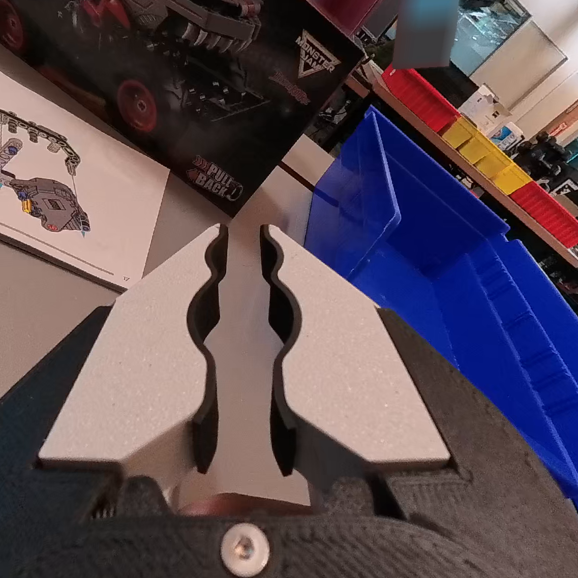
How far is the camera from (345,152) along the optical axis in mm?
422

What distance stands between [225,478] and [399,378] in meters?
0.122

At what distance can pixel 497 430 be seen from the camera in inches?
2.91

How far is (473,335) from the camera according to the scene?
1.348 ft

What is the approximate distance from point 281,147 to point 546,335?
0.261 metres

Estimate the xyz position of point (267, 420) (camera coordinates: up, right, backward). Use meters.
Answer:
(-0.064, -0.012, -0.208)

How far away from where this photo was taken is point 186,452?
72mm

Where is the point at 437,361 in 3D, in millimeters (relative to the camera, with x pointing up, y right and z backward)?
(-14, 29, -85)

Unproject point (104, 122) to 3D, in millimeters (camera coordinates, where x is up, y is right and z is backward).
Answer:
(120, -132, -273)

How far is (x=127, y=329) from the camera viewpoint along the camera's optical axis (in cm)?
8.5

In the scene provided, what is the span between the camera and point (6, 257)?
0.163 meters

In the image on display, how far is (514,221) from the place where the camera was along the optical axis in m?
1.954

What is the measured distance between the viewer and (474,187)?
213.7cm

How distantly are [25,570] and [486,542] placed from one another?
58mm

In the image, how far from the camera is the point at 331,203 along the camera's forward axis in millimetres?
352
